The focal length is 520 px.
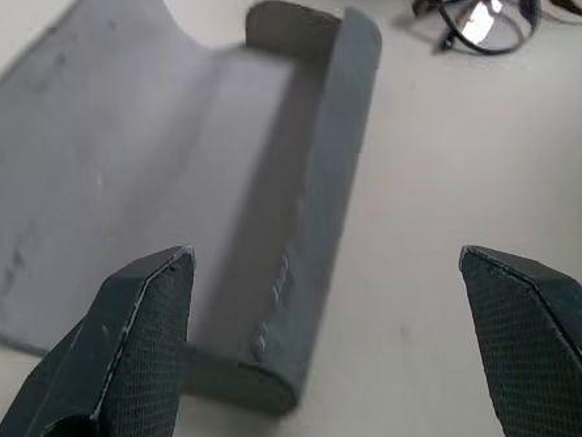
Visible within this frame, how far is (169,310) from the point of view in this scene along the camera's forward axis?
88mm

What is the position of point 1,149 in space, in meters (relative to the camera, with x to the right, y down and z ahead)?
(-0.079, -0.019, 0.139)

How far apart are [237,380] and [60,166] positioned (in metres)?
0.090

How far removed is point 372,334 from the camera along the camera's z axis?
148 mm

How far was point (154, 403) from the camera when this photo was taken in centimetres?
7.5

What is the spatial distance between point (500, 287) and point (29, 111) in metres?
0.135

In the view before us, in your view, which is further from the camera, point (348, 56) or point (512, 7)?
point (512, 7)

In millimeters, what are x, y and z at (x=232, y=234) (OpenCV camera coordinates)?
(-19, 5, 168)

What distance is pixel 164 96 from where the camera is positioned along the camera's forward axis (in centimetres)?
20.9

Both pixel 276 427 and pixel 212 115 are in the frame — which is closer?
pixel 276 427

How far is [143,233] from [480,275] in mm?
108

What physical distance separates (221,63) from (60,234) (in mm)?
106

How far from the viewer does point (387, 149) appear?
0.197 meters

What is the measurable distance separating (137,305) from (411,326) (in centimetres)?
9.7

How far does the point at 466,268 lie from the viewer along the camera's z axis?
105mm

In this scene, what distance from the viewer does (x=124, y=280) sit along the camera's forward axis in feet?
0.260

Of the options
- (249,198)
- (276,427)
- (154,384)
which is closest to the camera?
(154,384)

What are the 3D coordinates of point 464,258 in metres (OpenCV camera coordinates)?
(0.035, 0.008, 0.105)

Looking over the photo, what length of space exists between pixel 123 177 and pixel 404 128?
0.108 metres

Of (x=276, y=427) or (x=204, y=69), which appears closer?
(x=276, y=427)

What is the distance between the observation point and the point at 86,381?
6.1 cm

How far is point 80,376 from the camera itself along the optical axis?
0.204 feet

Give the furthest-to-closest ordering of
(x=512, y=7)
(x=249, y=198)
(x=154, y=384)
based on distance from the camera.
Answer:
(x=512, y=7) > (x=249, y=198) > (x=154, y=384)
